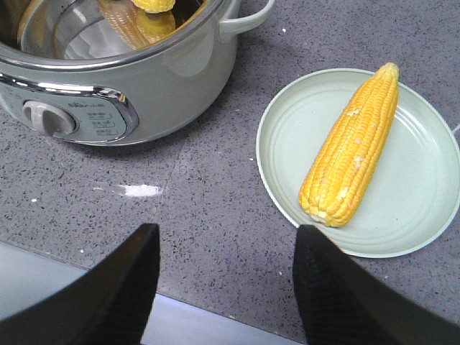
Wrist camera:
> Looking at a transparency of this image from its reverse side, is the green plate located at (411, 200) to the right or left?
Left
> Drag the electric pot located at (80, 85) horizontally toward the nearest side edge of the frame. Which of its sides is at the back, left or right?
Right
